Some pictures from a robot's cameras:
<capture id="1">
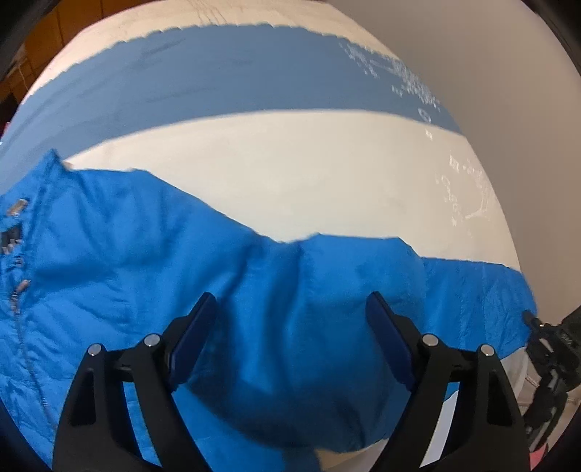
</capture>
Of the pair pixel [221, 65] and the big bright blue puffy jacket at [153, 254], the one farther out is pixel [221, 65].
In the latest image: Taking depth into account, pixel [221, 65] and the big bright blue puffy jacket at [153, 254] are 246 mm apart.
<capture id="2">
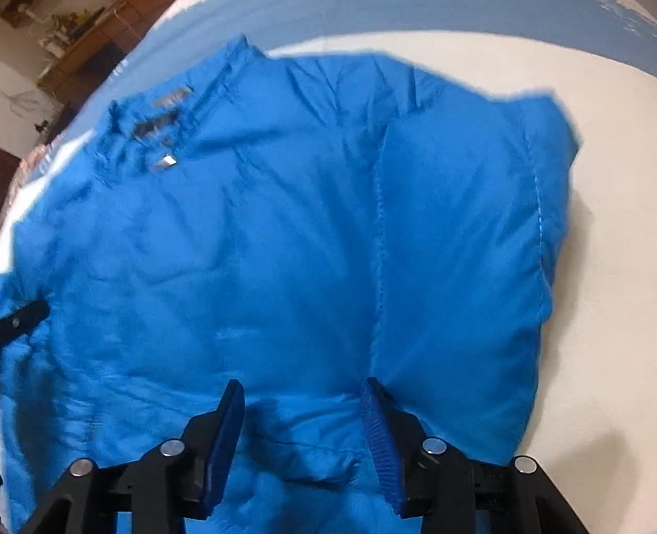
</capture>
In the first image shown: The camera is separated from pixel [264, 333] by 113 mm.
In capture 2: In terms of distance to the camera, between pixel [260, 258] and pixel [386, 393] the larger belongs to pixel [260, 258].
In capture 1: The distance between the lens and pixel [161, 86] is 178 mm.
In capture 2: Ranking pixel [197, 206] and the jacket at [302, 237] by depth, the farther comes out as pixel [197, 206].
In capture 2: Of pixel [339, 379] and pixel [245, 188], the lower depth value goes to pixel [339, 379].
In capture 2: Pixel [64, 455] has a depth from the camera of 137 mm.
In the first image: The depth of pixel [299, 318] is 121 mm.
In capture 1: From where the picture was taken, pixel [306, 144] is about 196 mm away.
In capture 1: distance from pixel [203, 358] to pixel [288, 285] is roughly 64 mm
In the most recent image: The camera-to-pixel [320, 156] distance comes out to 142 mm.
